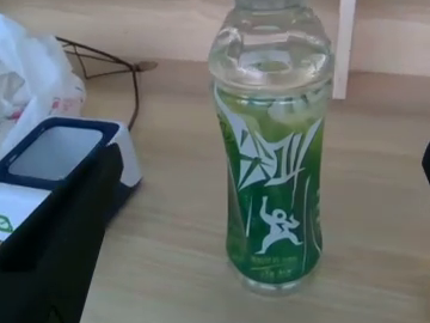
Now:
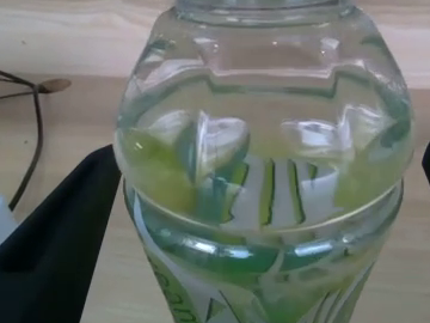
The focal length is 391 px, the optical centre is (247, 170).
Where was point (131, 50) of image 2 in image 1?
[204, 38]
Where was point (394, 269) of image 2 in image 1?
[383, 198]
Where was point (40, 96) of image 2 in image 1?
[136, 73]
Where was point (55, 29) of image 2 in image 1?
[149, 22]
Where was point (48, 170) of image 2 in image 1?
[142, 124]
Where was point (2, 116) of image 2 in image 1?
[108, 87]
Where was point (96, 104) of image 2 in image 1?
[176, 81]
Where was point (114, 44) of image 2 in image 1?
[192, 34]
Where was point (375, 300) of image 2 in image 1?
[363, 214]
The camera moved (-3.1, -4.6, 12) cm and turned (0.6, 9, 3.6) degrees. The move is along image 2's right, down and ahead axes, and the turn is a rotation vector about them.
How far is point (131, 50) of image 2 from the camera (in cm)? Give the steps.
Match in image 1: (204, 38)
Lens distortion: small
Corrected for the turn = (204, 38) rotated by (-0.6, -9, -3.6) degrees = (132, 43)
Shift in y = 43 - 50 = -7 px, too small to triangulate
Estimated depth ≈ 50.0 cm
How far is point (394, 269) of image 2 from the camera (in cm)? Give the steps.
Match in image 1: (383, 198)
Lens distortion: small
Corrected for the turn = (383, 198) rotated by (-0.6, -9, -3.6) degrees = (319, 195)
Shift in x = 319 - 394 = -75 px
Pixels from centre = 319 - 247 = 72 px
Depth = (focal length * move right - pixels from centre * move ahead) / shift = (391 * (-3.1) - 72 * 12) / (-75) = (-1212.1 - 864) / (-75) = -2076.1 / (-75) = 27.7 cm
